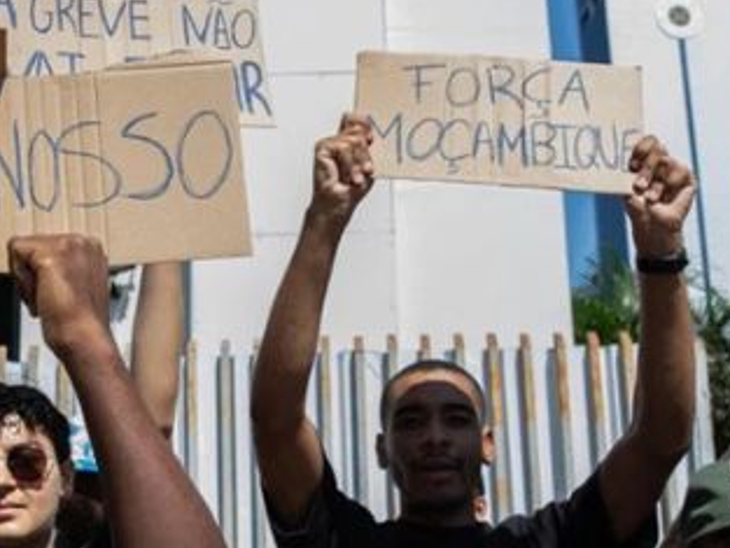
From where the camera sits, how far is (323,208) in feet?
10.1

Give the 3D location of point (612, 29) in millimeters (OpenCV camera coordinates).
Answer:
(12421, -12393, 73739)

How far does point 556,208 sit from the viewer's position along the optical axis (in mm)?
12300

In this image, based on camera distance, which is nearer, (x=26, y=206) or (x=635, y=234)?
(x=26, y=206)

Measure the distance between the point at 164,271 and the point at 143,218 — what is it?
45 centimetres

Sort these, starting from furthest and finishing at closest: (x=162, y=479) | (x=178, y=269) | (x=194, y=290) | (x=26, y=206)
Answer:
(x=194, y=290) > (x=178, y=269) > (x=26, y=206) > (x=162, y=479)

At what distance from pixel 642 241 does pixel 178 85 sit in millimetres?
1127

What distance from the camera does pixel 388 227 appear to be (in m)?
11.8

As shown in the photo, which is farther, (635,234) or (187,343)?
(187,343)

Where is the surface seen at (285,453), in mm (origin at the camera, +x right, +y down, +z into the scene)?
(-168, 380, 2930)

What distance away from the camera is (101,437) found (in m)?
1.72

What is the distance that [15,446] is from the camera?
296cm

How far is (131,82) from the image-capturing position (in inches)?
101

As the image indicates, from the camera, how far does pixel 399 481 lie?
305cm

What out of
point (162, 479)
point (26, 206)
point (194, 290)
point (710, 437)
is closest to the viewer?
point (162, 479)

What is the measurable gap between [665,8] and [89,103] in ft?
245

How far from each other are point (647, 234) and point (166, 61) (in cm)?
114

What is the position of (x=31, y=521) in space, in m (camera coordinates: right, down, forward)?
(-0.72, 0.53, 2.92)

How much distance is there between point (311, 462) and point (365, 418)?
20.6 feet

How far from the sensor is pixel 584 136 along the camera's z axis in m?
3.60

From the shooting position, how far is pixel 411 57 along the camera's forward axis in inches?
142

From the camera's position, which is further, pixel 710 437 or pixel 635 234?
pixel 710 437

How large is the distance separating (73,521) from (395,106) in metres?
1.31
